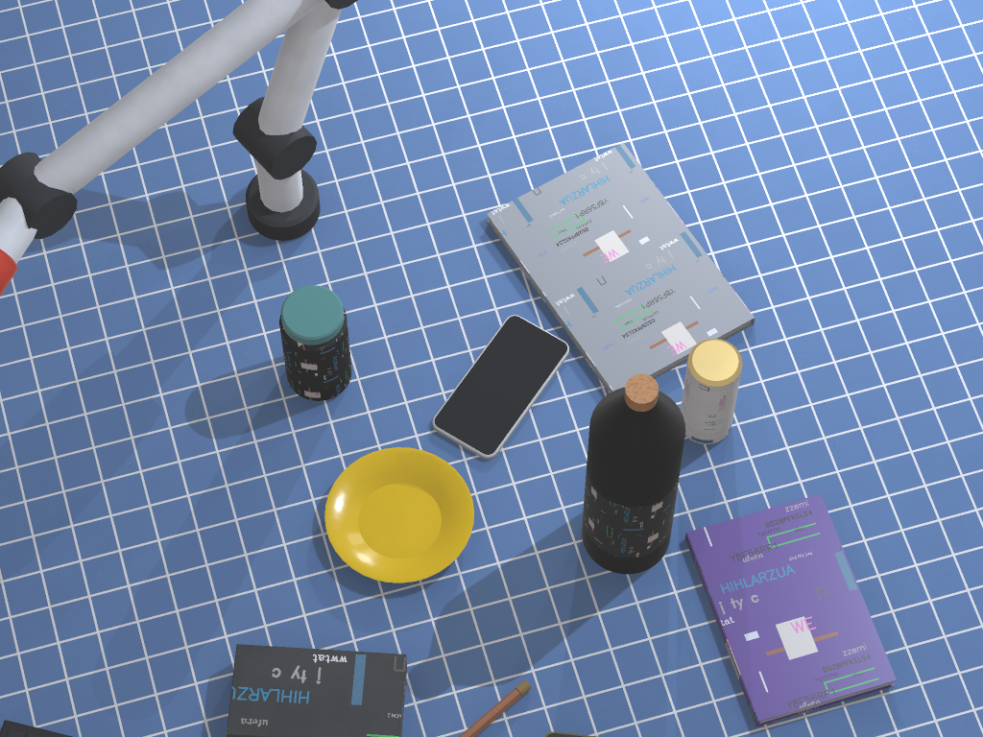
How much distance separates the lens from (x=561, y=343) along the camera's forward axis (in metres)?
2.778

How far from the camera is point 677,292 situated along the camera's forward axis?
279.9 cm

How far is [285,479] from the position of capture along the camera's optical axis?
8.905 ft

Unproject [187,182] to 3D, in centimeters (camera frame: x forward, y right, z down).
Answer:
(287.8, -32.3, -19.7)

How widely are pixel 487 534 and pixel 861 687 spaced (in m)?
0.396

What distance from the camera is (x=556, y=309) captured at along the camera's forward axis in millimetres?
2789

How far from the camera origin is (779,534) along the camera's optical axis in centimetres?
267.0

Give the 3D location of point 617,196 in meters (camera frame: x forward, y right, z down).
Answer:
(2.853, 0.133, -0.181)

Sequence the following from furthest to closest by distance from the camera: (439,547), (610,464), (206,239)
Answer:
1. (206,239)
2. (439,547)
3. (610,464)

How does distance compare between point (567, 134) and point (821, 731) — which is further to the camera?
point (567, 134)

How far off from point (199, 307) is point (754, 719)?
2.347 feet

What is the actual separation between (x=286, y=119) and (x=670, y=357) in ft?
1.504

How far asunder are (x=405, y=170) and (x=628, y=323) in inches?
11.93

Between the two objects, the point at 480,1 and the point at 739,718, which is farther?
the point at 480,1

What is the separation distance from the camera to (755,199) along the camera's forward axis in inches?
112.96

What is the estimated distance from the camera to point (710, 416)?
2673 mm

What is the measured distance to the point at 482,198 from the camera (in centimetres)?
286.9
